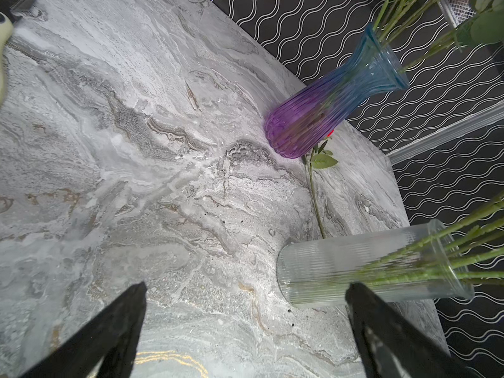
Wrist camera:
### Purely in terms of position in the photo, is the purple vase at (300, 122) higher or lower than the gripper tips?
Higher

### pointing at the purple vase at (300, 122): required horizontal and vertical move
Right: 9.7 centimetres, up: 0.2 centimetres

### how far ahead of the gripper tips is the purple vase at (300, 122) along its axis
30.9 centimetres

